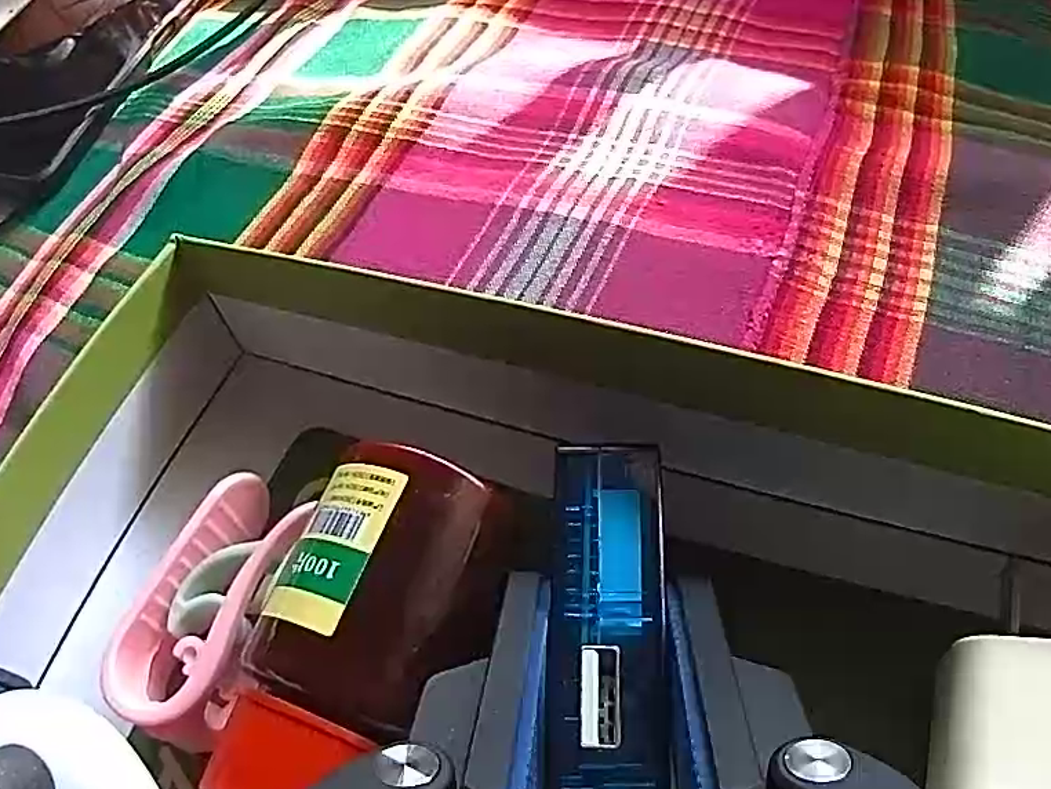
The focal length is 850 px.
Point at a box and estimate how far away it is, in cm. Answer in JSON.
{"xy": [742, 402], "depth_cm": 12.1}
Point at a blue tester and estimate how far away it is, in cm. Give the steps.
Position in the image: (604, 636)
Endpoints: (555, 630), (666, 630)
Size in the image = 666 - 555 = 111 px
Actual size ≈ 1.5 cm
Depth = focal length × actual size / size in the image = 850 × 1.5 / 111 = 11.5 cm
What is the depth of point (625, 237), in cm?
18.1
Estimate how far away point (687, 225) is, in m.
0.18
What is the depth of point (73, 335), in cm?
18.3
